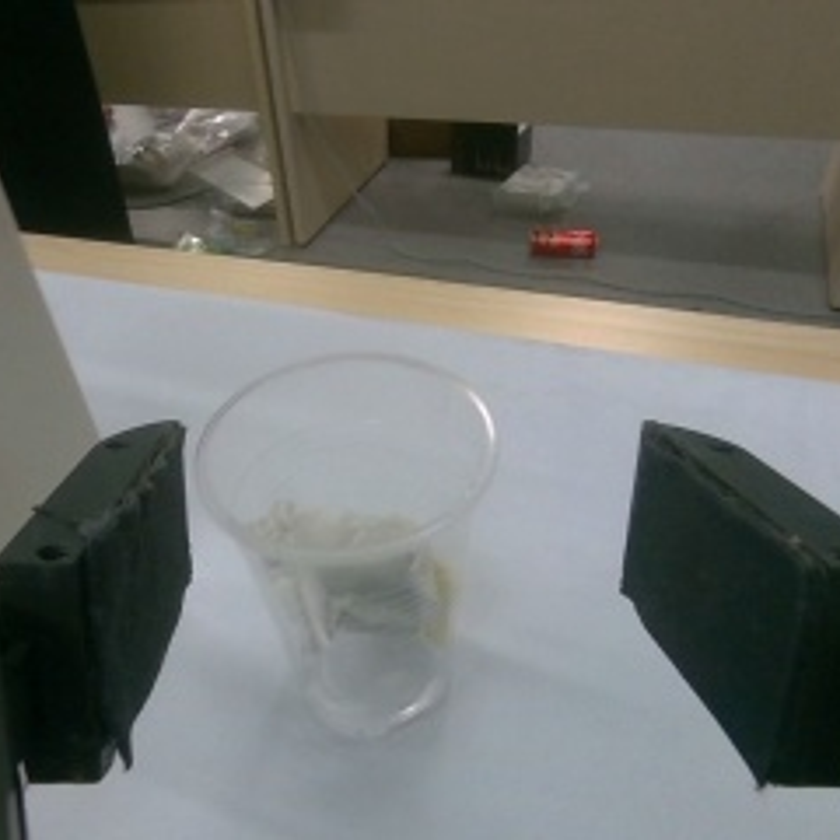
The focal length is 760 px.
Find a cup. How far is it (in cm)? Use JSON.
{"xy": [348, 446], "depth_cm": 21.1}
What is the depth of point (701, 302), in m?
1.48
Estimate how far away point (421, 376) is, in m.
0.20
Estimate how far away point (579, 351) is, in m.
0.35
